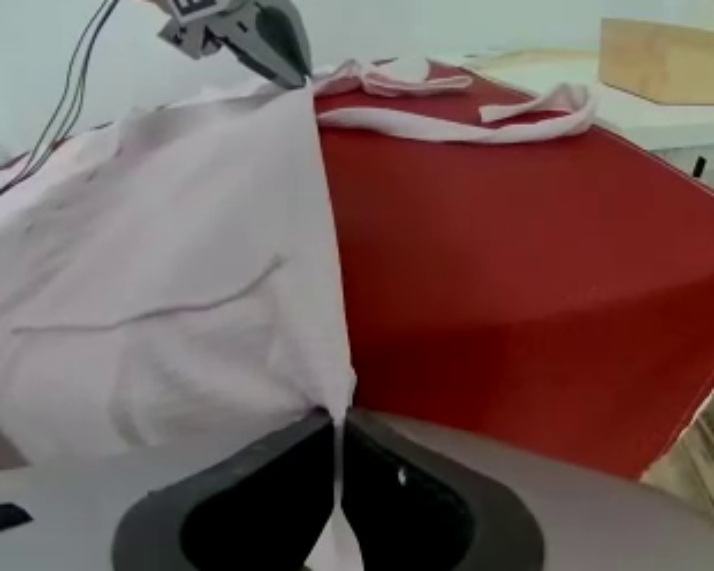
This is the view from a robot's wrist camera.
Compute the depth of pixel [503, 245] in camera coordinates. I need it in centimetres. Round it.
15 cm
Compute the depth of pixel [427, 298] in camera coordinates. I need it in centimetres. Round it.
14 cm
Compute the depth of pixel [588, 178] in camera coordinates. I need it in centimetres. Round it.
18 cm
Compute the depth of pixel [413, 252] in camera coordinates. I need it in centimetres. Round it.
16 cm
